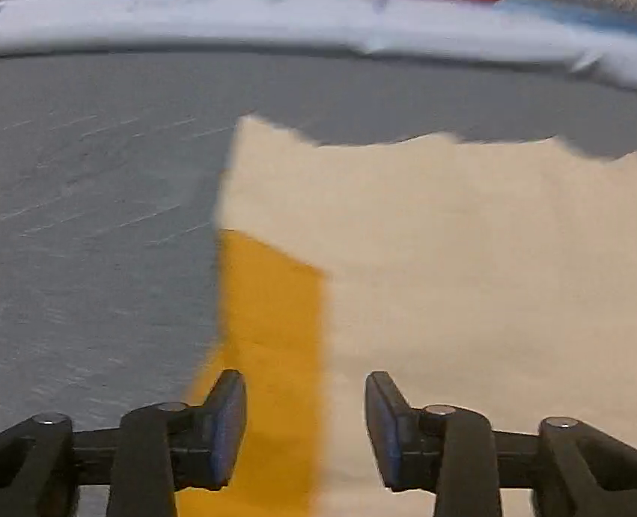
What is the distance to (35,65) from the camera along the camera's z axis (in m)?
0.637

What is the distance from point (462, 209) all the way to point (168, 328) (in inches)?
8.42

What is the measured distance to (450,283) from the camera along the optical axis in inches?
12.71

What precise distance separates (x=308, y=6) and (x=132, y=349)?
62.7 cm

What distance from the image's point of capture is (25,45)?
2.127ft

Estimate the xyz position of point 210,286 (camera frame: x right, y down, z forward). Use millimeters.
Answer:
(-78, 20, 403)

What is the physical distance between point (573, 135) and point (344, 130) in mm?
297

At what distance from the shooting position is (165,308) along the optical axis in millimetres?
383

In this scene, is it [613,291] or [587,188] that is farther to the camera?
[587,188]

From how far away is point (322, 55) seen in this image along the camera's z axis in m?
0.721

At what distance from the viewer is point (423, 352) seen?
0.293 meters

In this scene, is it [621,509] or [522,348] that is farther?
[522,348]

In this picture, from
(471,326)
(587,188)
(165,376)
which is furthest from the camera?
(587,188)

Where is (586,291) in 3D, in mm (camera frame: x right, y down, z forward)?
(166, 21, 319)

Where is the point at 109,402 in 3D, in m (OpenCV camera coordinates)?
(-0.129, 0.090, 0.324)

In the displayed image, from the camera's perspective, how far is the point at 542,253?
1.113 feet

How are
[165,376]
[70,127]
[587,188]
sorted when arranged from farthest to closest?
[70,127] > [587,188] > [165,376]

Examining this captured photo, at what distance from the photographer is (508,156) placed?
403 millimetres

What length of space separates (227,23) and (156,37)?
0.334 feet

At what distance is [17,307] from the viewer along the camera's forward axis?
367 millimetres

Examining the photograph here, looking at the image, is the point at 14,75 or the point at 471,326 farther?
the point at 14,75

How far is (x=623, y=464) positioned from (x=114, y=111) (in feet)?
1.943

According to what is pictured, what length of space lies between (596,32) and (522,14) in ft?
0.537
